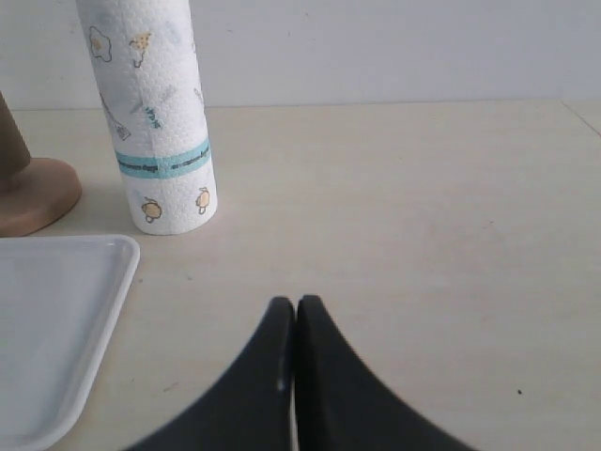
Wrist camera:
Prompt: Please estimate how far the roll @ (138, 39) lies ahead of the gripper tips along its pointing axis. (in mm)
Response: 254 mm

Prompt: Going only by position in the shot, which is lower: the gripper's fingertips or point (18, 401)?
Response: point (18, 401)

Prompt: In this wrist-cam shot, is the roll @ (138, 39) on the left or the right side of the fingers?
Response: left

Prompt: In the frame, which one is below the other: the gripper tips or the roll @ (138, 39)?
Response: the gripper tips

